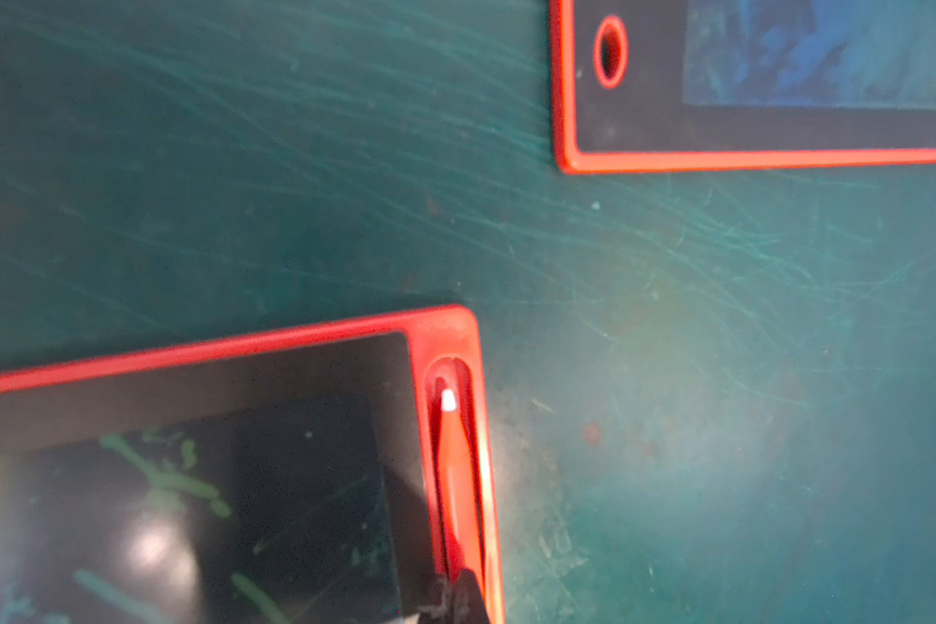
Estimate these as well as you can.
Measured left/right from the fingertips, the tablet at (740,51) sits 6.4 cm right.
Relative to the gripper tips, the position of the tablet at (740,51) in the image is higher.
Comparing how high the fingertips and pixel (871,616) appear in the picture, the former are higher.
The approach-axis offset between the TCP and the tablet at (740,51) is 4.8 cm.
